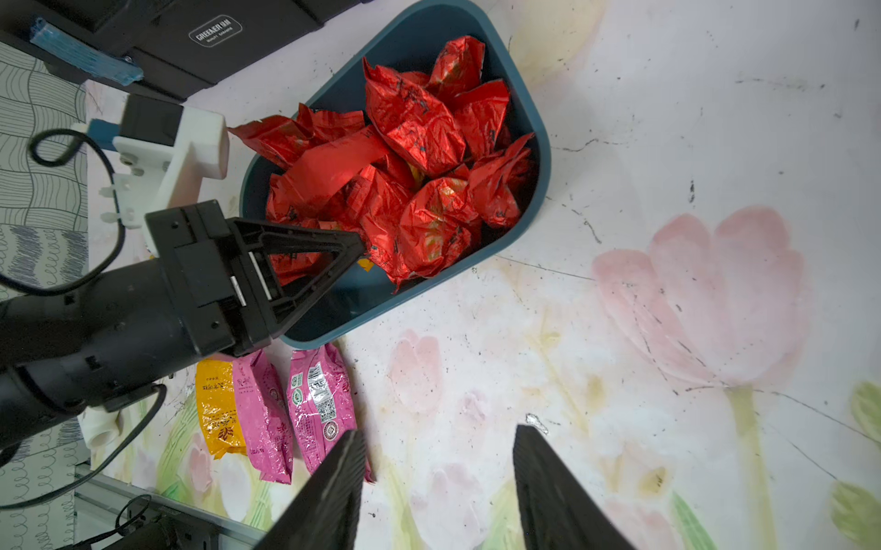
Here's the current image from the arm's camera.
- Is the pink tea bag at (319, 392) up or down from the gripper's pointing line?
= down
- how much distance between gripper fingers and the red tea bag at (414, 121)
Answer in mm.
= 181
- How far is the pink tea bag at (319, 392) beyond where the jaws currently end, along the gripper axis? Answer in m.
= 0.142
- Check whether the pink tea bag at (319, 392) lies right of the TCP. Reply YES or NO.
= NO
